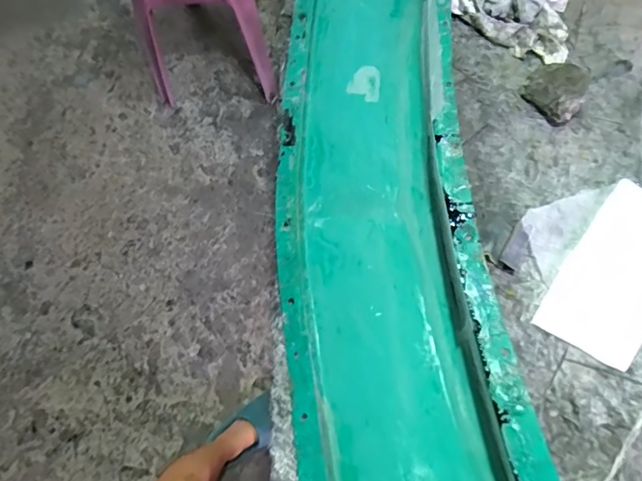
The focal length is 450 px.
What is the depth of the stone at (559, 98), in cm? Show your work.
Endpoints: (583, 68), (540, 114)
Physical size ≈ 9.8 cm
Size in the image = √((583 - 540)² + (114 - 68)²) = 63 px
Distance from the camera = focal length · physical size / size in the image = 450 · 9.8 / 63 = 70.0 cm
